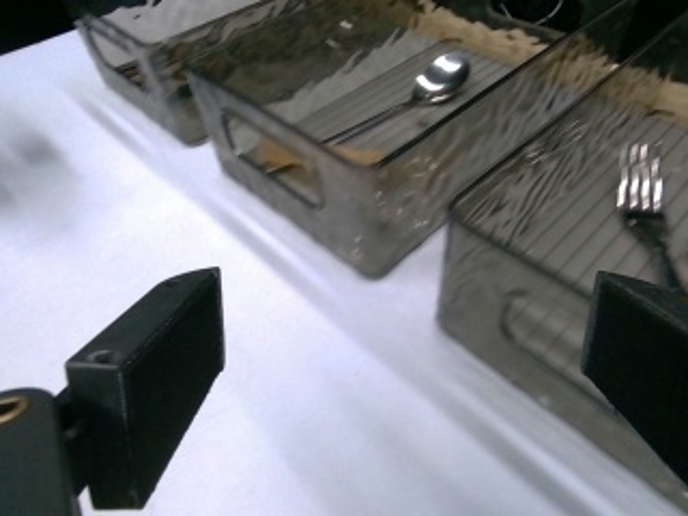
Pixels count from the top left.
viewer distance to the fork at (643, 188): 274mm
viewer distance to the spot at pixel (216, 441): 201mm
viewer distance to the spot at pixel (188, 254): 274mm
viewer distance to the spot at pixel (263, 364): 223mm
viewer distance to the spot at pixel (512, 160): 191mm
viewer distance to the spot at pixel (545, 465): 182mm
